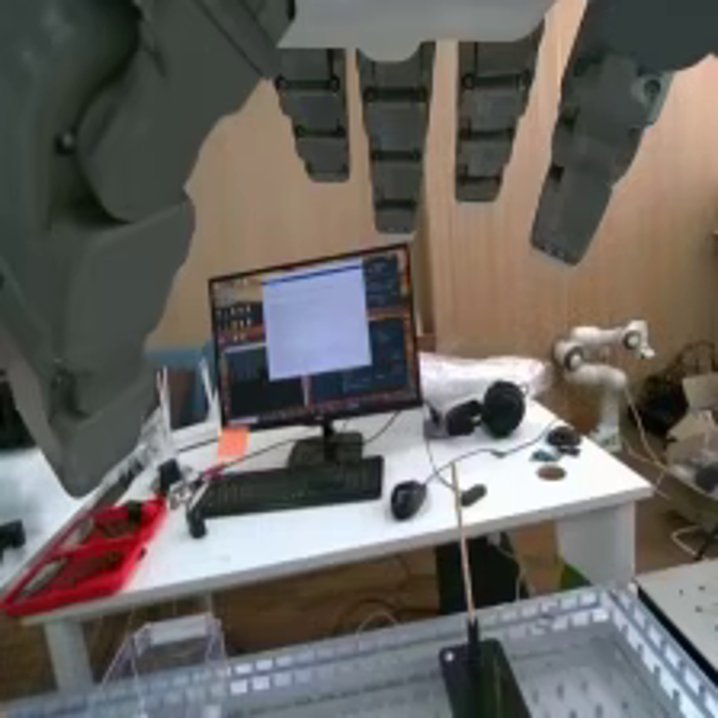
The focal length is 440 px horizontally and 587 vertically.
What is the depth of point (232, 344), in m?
1.18
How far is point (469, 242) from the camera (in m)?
2.66
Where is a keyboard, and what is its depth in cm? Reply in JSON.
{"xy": [328, 485], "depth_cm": 100.6}
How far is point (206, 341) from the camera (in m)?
2.79
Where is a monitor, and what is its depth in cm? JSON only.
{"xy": [322, 341], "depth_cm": 115.5}
